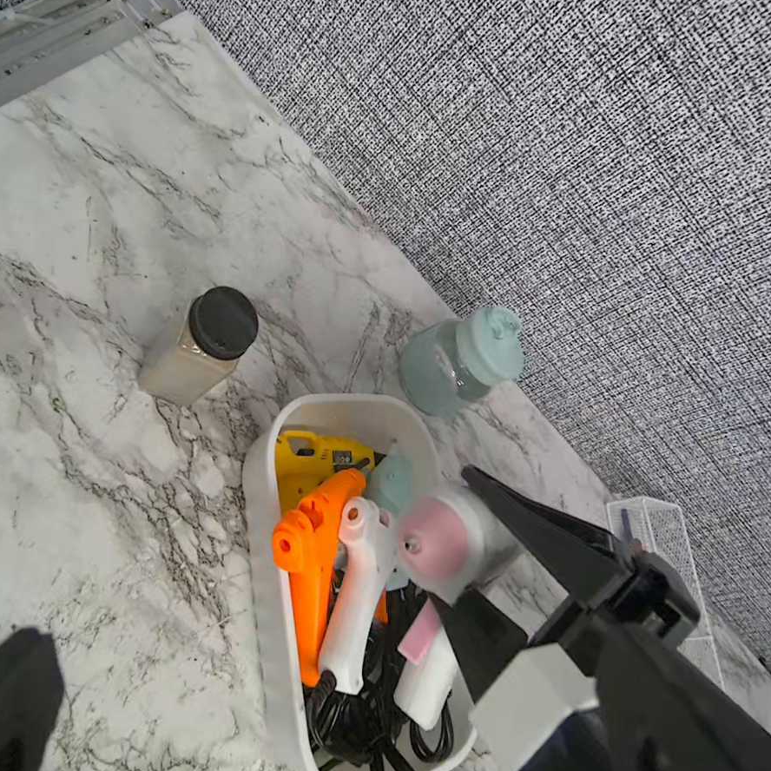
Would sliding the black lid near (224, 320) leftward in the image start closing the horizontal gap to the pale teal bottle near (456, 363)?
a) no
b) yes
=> a) no
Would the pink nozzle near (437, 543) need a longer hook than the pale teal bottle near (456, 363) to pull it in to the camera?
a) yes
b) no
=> b) no
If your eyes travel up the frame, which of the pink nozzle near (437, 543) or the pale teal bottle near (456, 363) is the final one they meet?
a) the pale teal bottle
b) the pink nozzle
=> a) the pale teal bottle
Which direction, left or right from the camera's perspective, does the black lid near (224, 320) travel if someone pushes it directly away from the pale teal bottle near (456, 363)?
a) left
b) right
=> a) left
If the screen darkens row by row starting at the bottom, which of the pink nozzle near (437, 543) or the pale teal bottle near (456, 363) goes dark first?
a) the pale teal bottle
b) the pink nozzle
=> b) the pink nozzle
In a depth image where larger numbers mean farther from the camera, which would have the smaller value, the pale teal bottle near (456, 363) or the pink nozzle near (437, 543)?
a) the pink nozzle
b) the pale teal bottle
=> a) the pink nozzle
